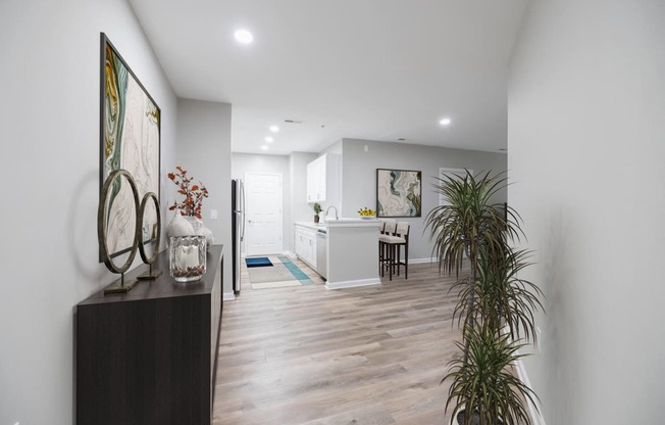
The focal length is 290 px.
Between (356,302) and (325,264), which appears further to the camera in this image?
(325,264)

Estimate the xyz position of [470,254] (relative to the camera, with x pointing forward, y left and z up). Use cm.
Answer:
(143, -69, -21)

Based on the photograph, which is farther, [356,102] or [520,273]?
[356,102]

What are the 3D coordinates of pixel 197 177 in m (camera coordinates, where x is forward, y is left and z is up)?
(3.78, 1.78, 0.46)

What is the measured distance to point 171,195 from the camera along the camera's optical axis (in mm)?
3346

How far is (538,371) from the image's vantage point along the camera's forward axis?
177cm

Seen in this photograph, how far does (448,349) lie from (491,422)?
4.98ft

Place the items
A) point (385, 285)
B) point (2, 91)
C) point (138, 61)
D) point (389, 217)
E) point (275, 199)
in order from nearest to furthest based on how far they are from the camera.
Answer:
point (2, 91), point (138, 61), point (385, 285), point (389, 217), point (275, 199)

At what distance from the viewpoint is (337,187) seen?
241 inches

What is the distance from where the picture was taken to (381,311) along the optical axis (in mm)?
3621

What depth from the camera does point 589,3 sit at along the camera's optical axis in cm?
132

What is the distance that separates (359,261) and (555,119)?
3.53 m

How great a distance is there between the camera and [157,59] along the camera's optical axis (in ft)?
8.93

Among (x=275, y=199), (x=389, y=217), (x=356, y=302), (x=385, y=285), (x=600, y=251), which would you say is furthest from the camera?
(x=275, y=199)

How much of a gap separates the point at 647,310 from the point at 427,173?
240 inches

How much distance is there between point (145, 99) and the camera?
2193mm

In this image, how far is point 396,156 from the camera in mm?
6508

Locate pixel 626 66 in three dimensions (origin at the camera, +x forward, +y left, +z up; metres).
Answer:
(1.05, -1.08, 0.53)

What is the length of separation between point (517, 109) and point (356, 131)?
11.1ft

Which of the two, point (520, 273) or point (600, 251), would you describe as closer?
point (600, 251)

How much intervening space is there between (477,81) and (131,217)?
3.58 meters

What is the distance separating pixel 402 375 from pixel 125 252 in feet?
6.99

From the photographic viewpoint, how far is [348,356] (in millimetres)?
2525
